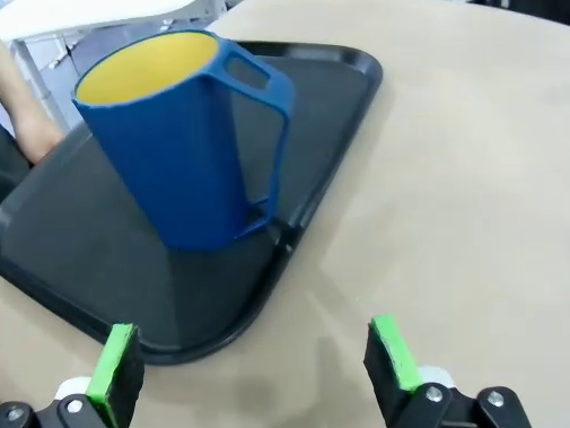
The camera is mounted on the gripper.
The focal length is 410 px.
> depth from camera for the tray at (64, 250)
Approx. 26.8 cm
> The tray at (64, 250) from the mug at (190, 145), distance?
Approx. 15.3 cm
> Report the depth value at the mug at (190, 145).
Approx. 18.7 cm
